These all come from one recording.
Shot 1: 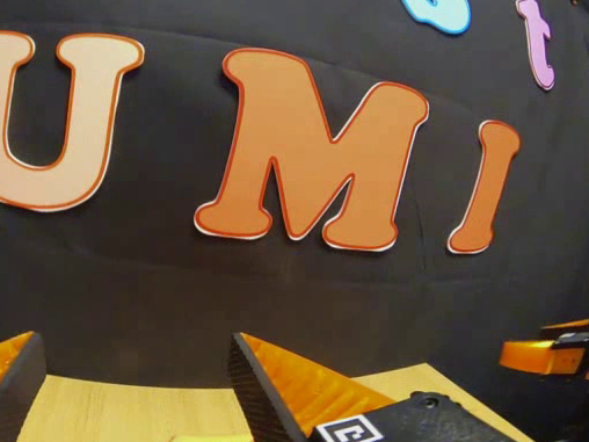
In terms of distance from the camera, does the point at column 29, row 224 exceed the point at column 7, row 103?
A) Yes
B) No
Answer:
A) Yes
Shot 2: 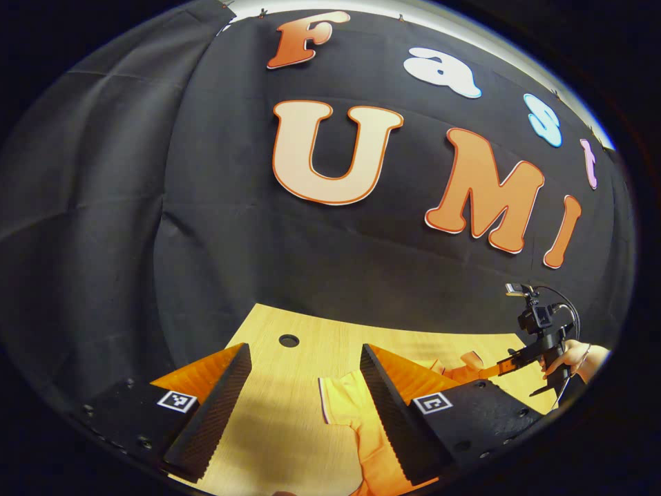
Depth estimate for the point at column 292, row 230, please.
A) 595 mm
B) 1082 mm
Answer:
A) 595 mm
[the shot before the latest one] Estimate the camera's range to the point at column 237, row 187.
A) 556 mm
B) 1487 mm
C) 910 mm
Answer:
A) 556 mm
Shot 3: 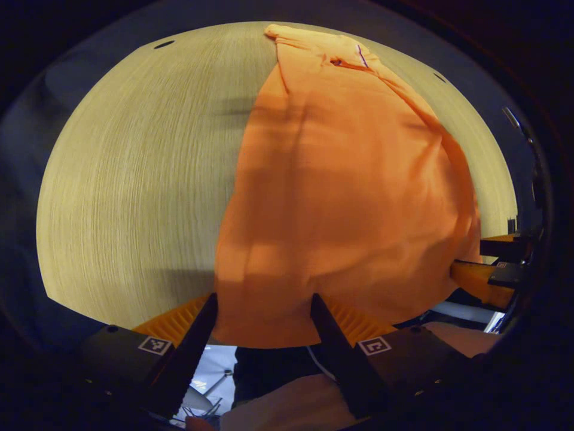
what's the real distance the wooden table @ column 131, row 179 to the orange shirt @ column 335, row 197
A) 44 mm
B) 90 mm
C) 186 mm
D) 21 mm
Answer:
C) 186 mm
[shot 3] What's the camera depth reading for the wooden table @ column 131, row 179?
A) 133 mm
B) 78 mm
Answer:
A) 133 mm
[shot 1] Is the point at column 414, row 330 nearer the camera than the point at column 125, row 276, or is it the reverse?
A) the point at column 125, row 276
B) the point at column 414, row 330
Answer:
A) the point at column 125, row 276
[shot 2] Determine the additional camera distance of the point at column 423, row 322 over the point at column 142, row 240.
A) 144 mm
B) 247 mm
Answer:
B) 247 mm
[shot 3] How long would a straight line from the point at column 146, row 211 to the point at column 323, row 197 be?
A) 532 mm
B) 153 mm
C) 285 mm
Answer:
B) 153 mm
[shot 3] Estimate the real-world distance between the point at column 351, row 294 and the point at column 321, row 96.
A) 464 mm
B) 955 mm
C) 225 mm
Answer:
C) 225 mm
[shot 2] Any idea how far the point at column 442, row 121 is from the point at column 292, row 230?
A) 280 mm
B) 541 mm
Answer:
B) 541 mm
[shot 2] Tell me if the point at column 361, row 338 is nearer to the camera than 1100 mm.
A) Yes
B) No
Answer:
A) Yes
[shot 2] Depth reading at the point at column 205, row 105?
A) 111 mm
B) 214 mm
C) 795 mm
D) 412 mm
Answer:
D) 412 mm
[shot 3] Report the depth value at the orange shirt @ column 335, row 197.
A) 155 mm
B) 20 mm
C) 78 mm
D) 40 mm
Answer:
A) 155 mm
